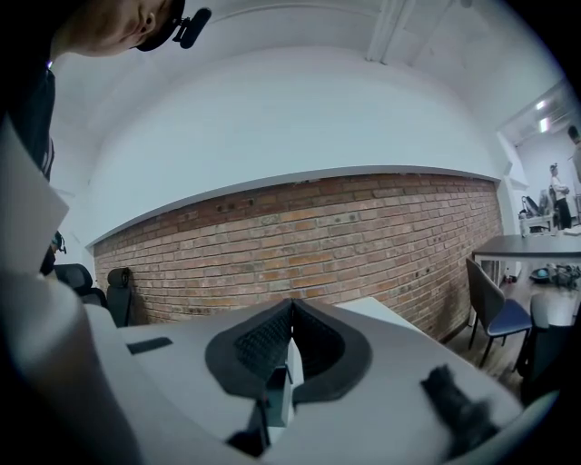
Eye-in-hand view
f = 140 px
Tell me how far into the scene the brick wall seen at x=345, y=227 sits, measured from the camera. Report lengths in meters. 0.705 meters
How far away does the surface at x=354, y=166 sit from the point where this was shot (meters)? 0.595 meters
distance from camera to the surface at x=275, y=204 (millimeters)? 728 millimeters
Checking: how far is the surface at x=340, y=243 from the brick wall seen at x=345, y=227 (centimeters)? 9.1 centimeters
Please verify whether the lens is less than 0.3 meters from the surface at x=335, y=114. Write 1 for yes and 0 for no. 0
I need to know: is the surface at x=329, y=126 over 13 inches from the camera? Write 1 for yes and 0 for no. 1
